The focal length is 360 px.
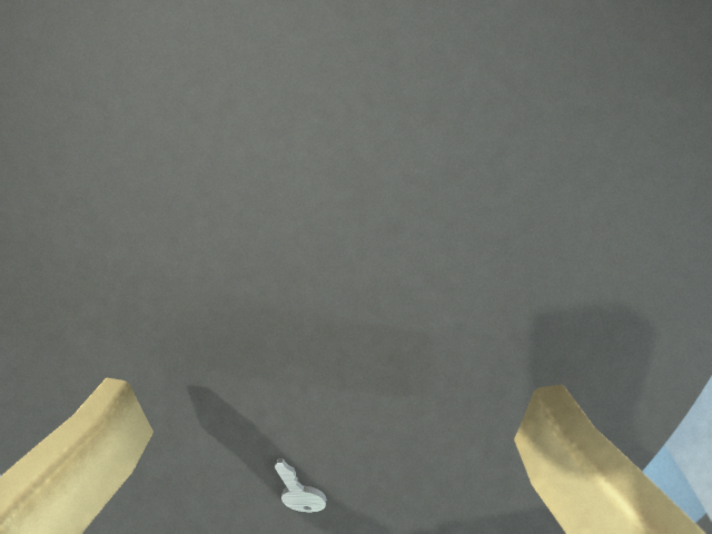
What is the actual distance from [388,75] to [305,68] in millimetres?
18

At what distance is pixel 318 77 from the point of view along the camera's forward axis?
0.071 metres

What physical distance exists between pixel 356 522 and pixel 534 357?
117 mm

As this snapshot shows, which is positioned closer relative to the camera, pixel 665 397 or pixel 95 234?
pixel 95 234

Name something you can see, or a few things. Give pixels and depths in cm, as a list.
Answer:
- key (298, 492): 12.6 cm

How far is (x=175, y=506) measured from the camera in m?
0.149

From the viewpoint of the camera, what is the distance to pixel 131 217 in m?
0.085

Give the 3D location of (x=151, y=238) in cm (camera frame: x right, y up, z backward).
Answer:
(-5.6, 0.8, -8.8)

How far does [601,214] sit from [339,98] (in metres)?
0.074

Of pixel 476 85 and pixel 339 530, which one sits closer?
pixel 476 85

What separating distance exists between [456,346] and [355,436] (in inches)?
1.92

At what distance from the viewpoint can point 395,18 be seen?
0.214 ft

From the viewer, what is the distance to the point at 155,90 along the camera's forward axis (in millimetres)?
72

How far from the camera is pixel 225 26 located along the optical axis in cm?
6.6

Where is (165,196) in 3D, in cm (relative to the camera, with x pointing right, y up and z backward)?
(-5.0, 1.8, -8.3)

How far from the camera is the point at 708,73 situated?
0.060 meters

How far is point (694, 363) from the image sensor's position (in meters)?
0.102

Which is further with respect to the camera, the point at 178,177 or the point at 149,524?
the point at 149,524
